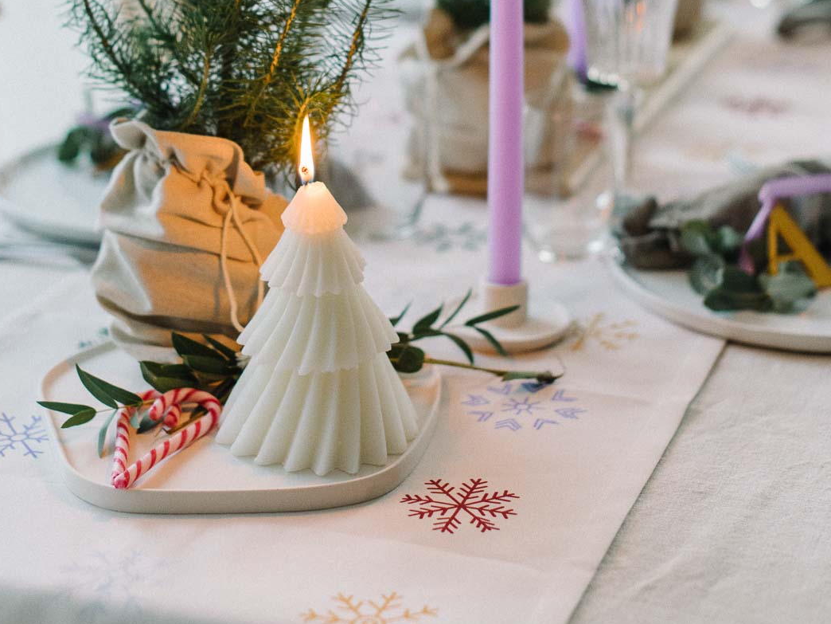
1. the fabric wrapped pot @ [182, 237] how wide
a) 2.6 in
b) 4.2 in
b)
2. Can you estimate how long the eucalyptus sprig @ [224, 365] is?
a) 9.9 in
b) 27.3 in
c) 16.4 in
a)
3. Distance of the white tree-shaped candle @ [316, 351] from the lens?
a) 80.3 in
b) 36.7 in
b)
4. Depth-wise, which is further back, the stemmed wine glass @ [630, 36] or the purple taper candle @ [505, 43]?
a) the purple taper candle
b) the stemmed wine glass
b)
